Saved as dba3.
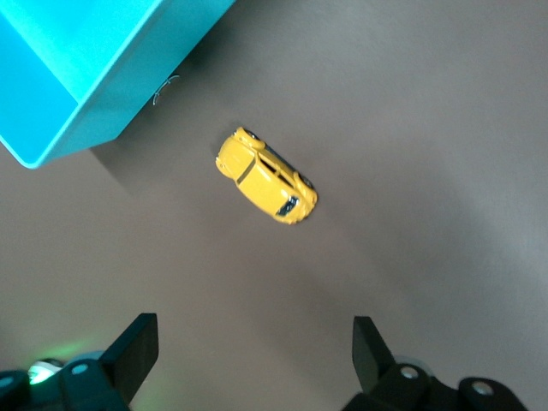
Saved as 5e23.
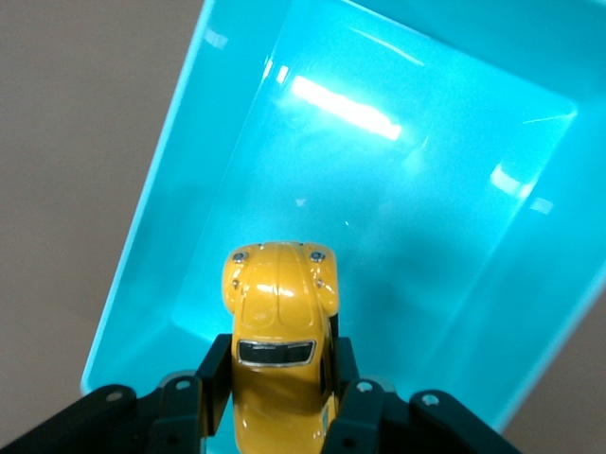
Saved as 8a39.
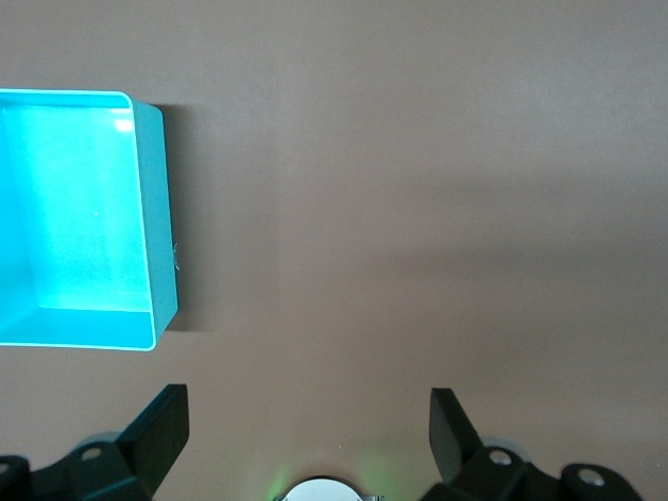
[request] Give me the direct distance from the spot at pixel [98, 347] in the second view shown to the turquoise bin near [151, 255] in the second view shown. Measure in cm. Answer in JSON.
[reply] {"result_cm": 6.6}
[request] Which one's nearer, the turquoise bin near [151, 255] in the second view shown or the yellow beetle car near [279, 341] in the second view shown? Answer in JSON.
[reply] {"result": "yellow beetle car"}
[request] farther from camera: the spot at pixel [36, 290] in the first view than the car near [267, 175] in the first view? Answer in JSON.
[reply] {"result": true}
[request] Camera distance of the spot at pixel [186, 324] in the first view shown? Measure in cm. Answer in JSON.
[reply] {"result_cm": 42.2}
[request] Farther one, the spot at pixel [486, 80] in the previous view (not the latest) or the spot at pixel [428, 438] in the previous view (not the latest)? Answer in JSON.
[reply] {"result": "spot at pixel [486, 80] in the previous view (not the latest)"}
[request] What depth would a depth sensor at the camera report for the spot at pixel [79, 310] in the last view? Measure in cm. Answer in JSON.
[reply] {"result_cm": 63.3}
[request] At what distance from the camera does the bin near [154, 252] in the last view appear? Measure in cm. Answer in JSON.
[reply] {"result_cm": 53.3}
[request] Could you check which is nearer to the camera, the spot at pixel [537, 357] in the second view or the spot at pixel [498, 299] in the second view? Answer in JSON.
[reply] {"result": "spot at pixel [537, 357] in the second view"}
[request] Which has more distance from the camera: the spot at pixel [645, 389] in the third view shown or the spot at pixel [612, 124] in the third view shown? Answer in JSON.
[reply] {"result": "spot at pixel [645, 389] in the third view shown"}
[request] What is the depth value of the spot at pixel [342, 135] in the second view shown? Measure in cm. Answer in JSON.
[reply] {"result_cm": 28.2}
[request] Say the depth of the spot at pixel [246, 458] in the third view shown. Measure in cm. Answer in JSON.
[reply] {"result_cm": 69.7}
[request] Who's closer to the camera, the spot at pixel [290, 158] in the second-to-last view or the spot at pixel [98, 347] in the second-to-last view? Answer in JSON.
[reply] {"result": "spot at pixel [98, 347] in the second-to-last view"}
